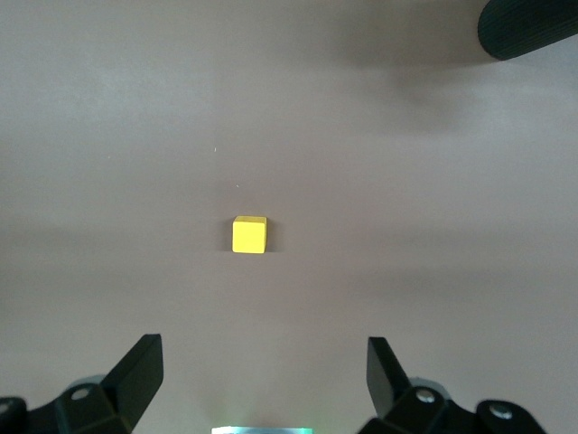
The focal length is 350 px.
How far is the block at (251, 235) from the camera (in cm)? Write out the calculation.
Physical size ≈ 5.3 cm
Endpoints: (232, 235), (266, 235)
Apparent size = 266 − 232 = 34 px
Depth = focal length × physical size / apparent size = 350 × 5.3 / 34 = 54.6 cm
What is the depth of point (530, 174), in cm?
57.1
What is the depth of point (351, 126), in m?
0.554
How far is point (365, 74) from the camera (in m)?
0.539
